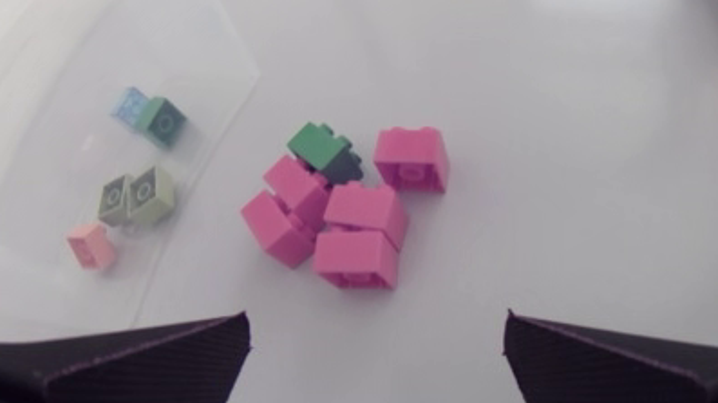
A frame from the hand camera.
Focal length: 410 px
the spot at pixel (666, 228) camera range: 16 cm
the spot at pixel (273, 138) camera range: 27 cm
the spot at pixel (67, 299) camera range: 29 cm
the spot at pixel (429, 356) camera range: 18 cm
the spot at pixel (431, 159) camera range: 19 cm
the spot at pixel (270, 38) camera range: 33 cm
